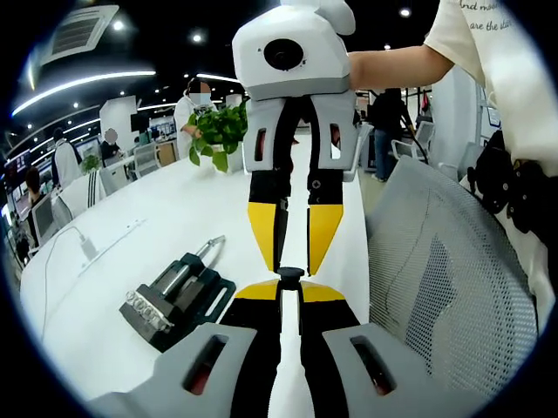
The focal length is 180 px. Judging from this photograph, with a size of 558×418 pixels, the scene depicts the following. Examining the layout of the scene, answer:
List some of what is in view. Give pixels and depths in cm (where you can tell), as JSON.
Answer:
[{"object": "stopper", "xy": [289, 277], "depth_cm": 11.5}, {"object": "grey mesh chair", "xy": [453, 287]}]

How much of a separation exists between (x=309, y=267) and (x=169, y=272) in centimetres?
23.9

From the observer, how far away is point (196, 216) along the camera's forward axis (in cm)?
43.3

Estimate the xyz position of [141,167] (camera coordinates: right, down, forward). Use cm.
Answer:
(-242.9, -60.0, 238.8)

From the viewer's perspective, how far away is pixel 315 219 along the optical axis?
10.9 centimetres

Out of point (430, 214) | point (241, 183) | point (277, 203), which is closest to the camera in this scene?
point (277, 203)

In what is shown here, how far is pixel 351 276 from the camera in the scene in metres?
0.244

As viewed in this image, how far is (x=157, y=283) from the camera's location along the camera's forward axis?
20.8cm

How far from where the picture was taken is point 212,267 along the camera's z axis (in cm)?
27.5

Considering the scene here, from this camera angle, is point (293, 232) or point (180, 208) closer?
point (293, 232)

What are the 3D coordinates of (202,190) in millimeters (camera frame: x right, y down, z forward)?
(-286, -45, 595)

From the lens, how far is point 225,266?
27.7 centimetres

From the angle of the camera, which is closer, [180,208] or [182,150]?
[180,208]

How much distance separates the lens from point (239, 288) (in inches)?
9.34

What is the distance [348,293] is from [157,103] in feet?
20.753

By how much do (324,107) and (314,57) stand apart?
0.127 feet

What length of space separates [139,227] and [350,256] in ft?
1.714

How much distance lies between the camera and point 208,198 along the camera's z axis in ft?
1.737
